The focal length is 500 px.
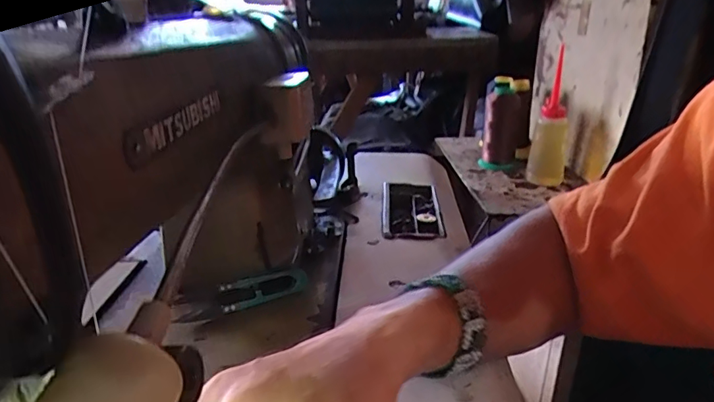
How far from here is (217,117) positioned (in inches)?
10.00

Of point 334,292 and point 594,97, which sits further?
point 594,97

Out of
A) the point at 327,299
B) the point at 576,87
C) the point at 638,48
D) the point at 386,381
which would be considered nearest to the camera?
the point at 386,381

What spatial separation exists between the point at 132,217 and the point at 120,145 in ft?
0.15

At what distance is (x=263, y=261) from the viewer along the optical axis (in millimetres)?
394

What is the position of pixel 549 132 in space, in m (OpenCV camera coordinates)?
(0.275, -0.099, 0.714)

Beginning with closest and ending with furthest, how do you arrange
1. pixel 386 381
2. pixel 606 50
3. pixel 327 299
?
pixel 386 381
pixel 327 299
pixel 606 50

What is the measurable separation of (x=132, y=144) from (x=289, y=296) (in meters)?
0.24

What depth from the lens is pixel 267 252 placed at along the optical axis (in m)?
0.39

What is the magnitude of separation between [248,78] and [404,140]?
5.572 ft

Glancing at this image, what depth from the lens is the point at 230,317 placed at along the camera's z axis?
0.37 m

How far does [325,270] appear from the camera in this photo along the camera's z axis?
427mm

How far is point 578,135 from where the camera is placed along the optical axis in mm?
753

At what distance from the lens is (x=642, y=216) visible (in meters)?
0.30

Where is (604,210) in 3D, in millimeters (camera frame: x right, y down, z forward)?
(166, 6, 334)

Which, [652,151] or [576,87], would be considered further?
[576,87]

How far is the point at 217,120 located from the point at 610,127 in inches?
23.11

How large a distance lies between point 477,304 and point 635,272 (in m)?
0.10

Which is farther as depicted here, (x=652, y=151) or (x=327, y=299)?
(x=327, y=299)

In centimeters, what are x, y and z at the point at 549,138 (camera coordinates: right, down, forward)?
(27.7, -8.9, 71.6)

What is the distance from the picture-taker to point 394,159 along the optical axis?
26.80 inches

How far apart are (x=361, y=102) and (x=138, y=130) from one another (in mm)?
1727

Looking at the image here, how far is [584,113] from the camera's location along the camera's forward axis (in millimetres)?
734
